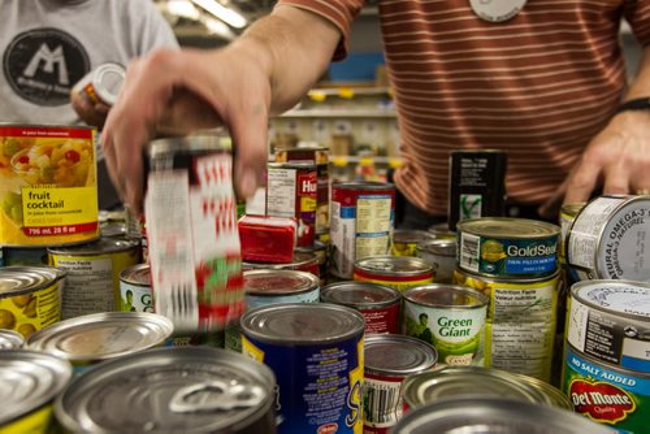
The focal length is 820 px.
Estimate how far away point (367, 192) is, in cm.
67.4
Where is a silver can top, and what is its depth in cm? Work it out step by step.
Pixel: (102, 335)
Edge pixels: (27, 344), (173, 328)
Apparent size = sqrt((173 - 27)**2 + (344 - 328)**2) = 147 px
Actual size ~ 8.7 cm
Distance = focal length * actual size / apparent size = 820 * 8.7 / 147 = 48.5 cm
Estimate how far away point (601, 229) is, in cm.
56.0
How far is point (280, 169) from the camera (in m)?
0.690
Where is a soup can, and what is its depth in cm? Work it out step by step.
Pixel: (194, 233)
Edge pixels: (186, 137), (202, 331)
Apparent size = sqrt((202 - 186)**2 + (331 - 137)**2) = 195 px
Actual size ~ 11.3 cm
Distance = focal length * actual size / apparent size = 820 * 11.3 / 195 = 47.5 cm
